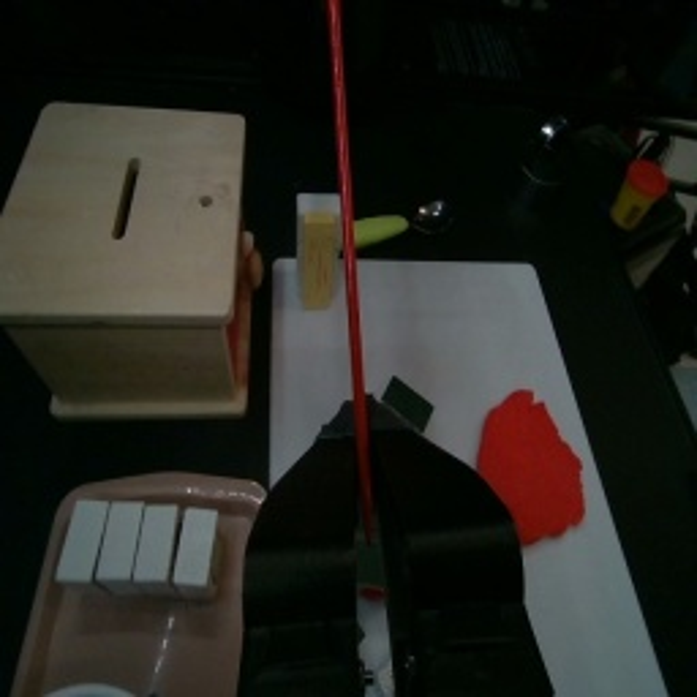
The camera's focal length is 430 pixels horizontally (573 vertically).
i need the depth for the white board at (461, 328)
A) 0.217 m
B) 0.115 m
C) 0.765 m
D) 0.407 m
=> D
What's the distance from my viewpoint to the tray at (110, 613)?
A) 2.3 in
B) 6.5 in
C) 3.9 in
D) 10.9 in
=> D
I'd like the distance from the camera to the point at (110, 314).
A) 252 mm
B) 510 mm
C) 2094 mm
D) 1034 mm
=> A
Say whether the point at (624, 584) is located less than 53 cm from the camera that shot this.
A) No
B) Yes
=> B
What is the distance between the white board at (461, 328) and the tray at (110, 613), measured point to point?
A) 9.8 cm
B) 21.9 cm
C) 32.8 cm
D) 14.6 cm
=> C
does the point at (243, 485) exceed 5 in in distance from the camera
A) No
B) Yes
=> B
